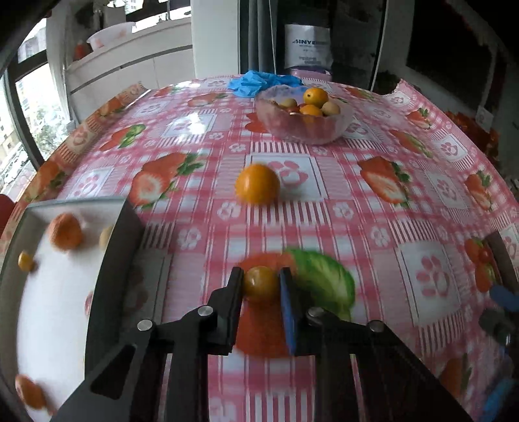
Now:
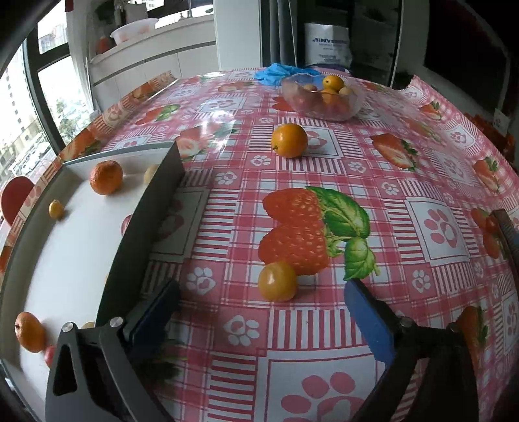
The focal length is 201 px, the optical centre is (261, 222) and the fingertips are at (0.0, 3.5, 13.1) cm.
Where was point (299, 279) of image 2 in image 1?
[274, 363]
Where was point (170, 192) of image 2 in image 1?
[129, 259]
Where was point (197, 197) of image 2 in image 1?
[159, 266]
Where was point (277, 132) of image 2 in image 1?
[244, 175]
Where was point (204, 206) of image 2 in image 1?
[166, 280]
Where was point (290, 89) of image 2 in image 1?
[265, 111]
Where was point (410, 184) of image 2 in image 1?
[402, 226]
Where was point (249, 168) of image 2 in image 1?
[215, 223]
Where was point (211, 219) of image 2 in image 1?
[175, 297]
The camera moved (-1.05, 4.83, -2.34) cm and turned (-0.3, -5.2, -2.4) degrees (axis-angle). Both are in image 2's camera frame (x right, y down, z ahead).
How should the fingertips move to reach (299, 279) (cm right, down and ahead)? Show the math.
Match in image 1: (274, 363)
Lens distortion: too large to triangulate
Depth ≈ 11.7 cm
Right of the camera ≈ 2.3 cm
Down from the camera ≈ 3.5 cm
Offset = (right, down, depth) − fingertips = (2.3, 3.5, 11.7) − (0.0, 3.5, 13.1) = (2.3, 0.0, -1.4) cm
Between the fingers? maybe
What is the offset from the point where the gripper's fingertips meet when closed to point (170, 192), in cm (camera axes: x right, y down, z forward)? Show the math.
Match in image 1: (129, 259)
Lens distortion: too large to triangulate
Depth ≈ 15.7 cm
Right of the camera ≈ -7.8 cm
Down from the camera ≈ -2.6 cm
Offset = (right, down, depth) − fingertips = (-7.8, -2.6, 15.7) − (0.0, 3.5, 13.1) = (-7.8, -6.1, 2.6) cm
Between the fingers? no
